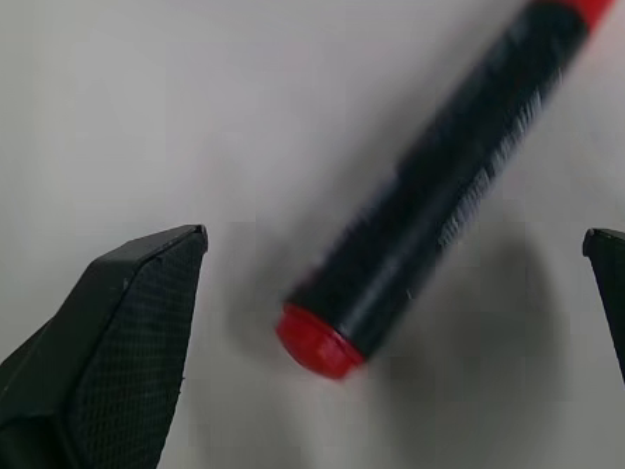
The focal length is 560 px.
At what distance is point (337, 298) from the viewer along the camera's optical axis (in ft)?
0.304

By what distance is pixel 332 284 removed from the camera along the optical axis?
0.094m

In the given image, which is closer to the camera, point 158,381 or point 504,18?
point 158,381

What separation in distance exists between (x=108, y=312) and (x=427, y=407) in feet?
0.197

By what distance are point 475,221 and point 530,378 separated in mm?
31

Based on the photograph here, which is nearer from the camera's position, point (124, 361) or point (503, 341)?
point (124, 361)

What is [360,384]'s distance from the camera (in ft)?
0.334

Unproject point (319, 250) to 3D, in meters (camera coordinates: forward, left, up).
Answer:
(0.110, -0.002, -0.003)

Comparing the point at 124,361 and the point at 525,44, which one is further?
the point at 525,44

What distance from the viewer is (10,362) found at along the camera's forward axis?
0.067 metres

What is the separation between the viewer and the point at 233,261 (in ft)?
0.357

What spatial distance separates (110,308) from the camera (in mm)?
67

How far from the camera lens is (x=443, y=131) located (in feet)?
0.337

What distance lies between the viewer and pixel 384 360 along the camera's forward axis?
0.339ft

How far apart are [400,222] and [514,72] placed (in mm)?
39

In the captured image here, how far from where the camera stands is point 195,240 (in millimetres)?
92

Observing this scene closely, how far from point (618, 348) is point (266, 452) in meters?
0.061

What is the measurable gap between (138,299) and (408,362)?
2.06 inches

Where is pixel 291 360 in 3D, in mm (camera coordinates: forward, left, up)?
(103, 4, -23)

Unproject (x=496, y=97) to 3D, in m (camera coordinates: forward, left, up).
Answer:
(0.104, -0.035, 0.026)

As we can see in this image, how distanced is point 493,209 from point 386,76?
3.7 cm
